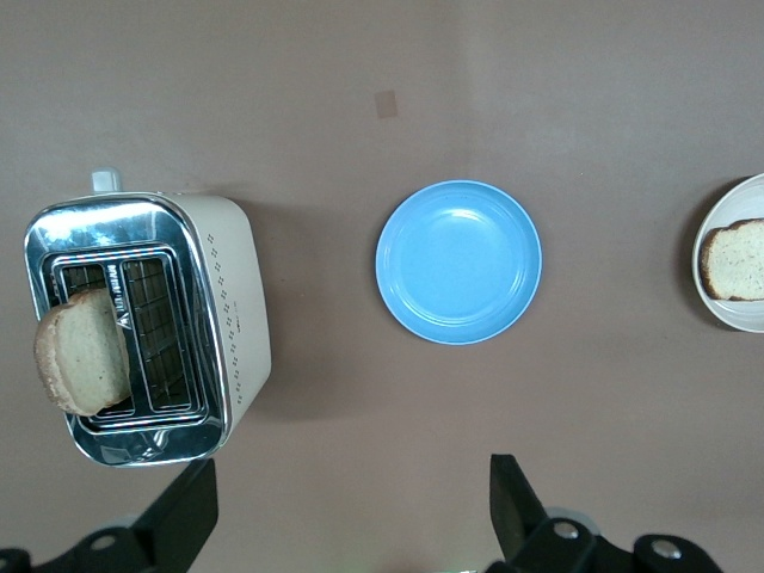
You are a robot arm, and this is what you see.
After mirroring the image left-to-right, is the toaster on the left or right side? right
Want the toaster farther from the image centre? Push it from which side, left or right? right
